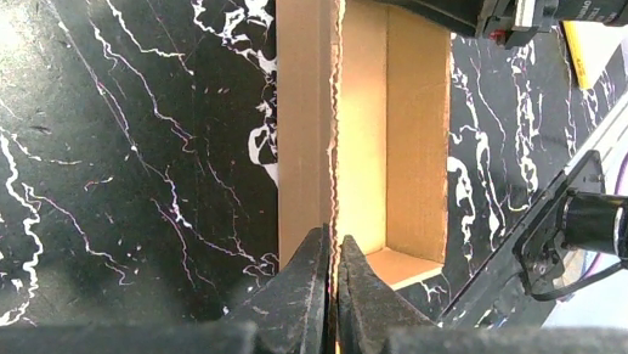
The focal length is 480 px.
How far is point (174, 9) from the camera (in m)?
0.232
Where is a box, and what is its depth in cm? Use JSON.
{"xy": [362, 65], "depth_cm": 30.4}
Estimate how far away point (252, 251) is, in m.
0.271
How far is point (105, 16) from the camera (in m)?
0.212
